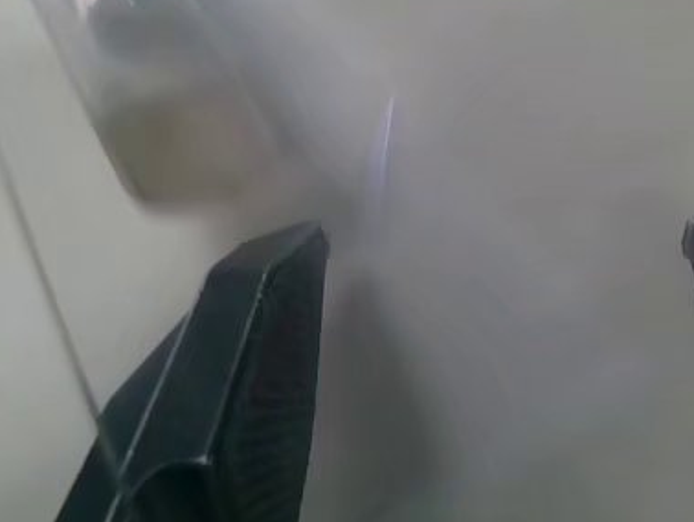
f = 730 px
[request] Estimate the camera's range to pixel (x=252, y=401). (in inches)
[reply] Approx. 3 in.
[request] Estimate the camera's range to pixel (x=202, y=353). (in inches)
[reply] Approx. 3 in.
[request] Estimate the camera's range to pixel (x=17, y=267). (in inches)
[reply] Approx. 5 in.
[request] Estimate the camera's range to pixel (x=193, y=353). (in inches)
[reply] Approx. 3 in.
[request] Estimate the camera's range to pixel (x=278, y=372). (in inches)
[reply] Approx. 3 in.
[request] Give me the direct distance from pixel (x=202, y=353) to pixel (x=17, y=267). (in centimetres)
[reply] Approx. 6 cm.
